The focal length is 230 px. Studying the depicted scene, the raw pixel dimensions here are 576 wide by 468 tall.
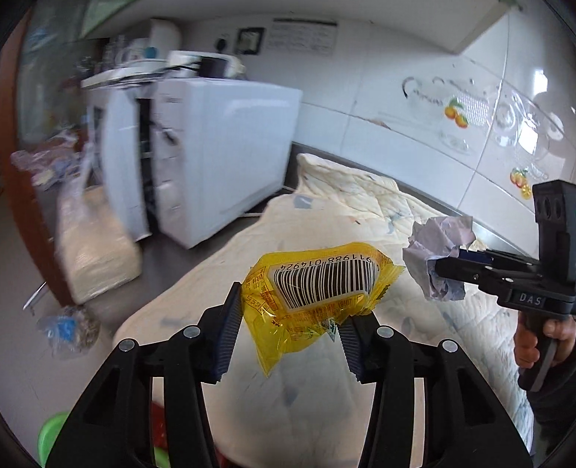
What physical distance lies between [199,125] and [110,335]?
278 millimetres

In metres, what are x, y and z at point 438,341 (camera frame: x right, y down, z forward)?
(0.233, 0.168, 0.269)

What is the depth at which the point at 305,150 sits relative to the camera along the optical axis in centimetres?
52.2

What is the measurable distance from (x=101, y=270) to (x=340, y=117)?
543 millimetres

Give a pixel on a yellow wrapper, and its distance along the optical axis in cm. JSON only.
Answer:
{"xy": [316, 287], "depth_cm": 9.1}

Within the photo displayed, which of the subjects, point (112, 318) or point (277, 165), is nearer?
point (112, 318)

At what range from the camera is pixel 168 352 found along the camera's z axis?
0.062 metres

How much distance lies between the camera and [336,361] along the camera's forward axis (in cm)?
23.6

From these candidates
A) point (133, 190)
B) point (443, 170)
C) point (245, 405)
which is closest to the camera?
point (245, 405)

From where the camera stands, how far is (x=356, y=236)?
45.3 cm

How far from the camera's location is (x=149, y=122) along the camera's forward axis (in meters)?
0.234

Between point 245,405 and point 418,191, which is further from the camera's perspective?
point 418,191

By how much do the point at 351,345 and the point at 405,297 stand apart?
0.315 m

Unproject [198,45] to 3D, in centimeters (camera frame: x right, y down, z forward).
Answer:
(-27.5, -57.1, 47.8)

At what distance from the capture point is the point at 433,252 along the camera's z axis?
16.7 centimetres

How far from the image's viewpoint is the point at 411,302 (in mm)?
334

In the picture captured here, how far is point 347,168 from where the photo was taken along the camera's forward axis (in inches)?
17.59

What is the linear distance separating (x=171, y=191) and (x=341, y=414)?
1.109 feet
